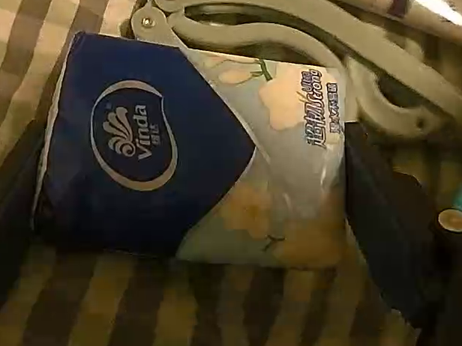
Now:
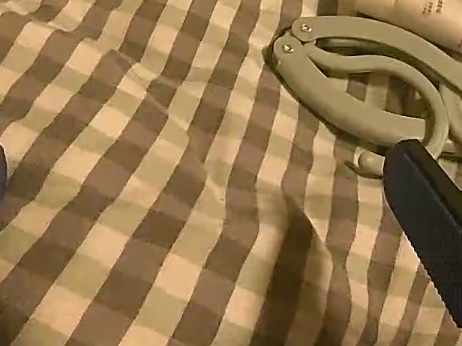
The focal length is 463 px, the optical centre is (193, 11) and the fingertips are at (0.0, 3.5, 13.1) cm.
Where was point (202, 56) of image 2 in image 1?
[45, 40]
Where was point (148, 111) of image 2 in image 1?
out of view
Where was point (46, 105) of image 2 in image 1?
out of view
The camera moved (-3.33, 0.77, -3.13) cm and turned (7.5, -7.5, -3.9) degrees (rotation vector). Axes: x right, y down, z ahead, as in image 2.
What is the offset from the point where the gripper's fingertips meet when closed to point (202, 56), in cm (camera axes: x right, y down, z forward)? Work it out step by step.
Match in image 1: (45, 40)
Lens distortion: small
Corrected for the turn = (45, 40) rotated by (-7.5, 7.5, 3.9) degrees = (104, 92)
Parallax in x = 104 - 202 = -98 px
Pixels from centre = 104 - 193 = -89 px
Depth = (focal length * move right - pixels from centre * move ahead) / parallax = (463 * (-3.33) - (-89) * (-3.13)) / (-98) = (-1541.79 - 278.57) / (-98) = -1820.36 / (-98) = 18.6 cm
Right of the camera = (x - centre x) * depth / focal length = (202 - 193) * 18.6 / 463 = 0.4 cm
Down from the camera = (y - centre y) * depth / focal length = (56 - 11) * 18.6 / 463 = 1.8 cm
Offset = (right, down, depth) - fingertips = (0.4, 1.8, 18.6) - (0.0, 3.5, 13.1) = (0.4, -1.7, 5.5) cm
Between the fingers? no
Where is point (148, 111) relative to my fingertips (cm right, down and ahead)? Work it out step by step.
Match in image 1: out of view, so can't triangulate
Estimated depth ~ 13.3 cm
Right of the camera = (x - centre x) * depth / focal length = (148 - 193) * 13.3 / 463 = -1.3 cm
Down from the camera = (y - centre y) * depth / focal length = (111 - 11) * 13.3 / 463 = 2.9 cm
Offset = (right, down, depth) - fingertips = (-1.3, 2.9, 13.3) - (0.0, 3.5, 13.1) = (-1.3, -0.6, 0.2) cm
Between the fingers? yes
